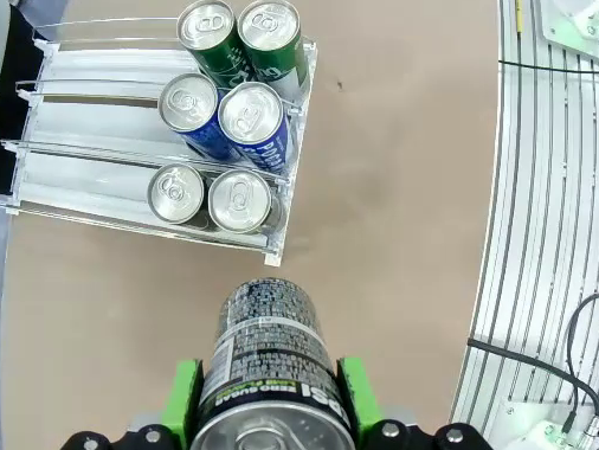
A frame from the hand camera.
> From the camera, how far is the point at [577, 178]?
~571 millimeters
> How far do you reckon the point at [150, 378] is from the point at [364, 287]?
~270 millimeters
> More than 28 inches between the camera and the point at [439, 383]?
no
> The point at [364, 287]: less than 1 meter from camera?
yes
